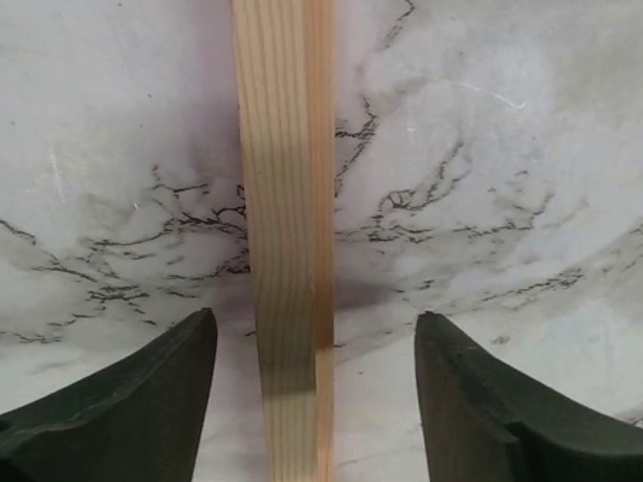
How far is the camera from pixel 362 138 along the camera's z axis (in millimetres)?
138

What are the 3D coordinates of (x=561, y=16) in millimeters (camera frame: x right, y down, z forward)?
(56, -53, 129)

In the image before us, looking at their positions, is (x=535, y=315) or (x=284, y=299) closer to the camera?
(x=284, y=299)

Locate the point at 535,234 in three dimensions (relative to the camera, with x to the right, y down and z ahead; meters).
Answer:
(0.062, -0.002, 0.157)

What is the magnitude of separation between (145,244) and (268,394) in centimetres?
5.1

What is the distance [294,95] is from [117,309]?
81mm

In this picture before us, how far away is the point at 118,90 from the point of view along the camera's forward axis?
0.415 feet

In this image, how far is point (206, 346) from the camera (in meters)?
0.133

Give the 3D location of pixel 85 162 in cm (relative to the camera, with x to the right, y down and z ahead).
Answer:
(-5.5, -1.9, 13.3)

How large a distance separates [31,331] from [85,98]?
0.068 meters

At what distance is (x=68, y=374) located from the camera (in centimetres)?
16.2

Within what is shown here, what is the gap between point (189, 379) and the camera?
0.096m

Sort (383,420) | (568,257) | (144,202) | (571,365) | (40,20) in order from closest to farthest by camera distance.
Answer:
1. (383,420)
2. (40,20)
3. (144,202)
4. (568,257)
5. (571,365)

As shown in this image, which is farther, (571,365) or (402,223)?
(571,365)

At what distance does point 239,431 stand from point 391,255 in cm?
6.8

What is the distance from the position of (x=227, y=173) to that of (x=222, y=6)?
3.8cm

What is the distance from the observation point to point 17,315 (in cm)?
15.1

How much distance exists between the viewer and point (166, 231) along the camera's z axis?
0.144 m

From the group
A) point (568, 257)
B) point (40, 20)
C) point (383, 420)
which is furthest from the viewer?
point (568, 257)

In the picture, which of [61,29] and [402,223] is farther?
[402,223]

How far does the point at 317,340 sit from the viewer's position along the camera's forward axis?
0.144 m

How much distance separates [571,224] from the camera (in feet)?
0.515

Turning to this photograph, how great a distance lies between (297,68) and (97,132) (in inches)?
2.03
